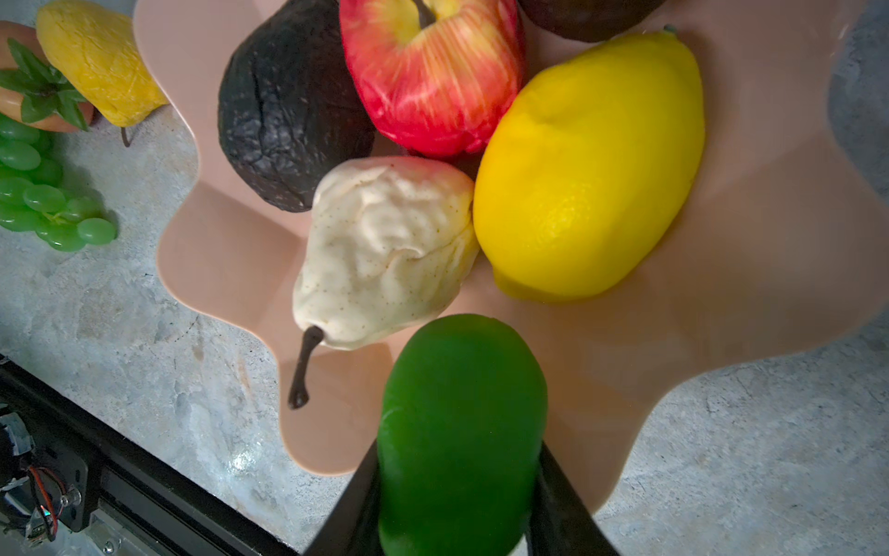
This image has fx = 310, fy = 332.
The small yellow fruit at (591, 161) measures 5.8 centimeters across.
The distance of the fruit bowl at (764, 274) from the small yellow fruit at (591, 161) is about 6.0 centimeters.
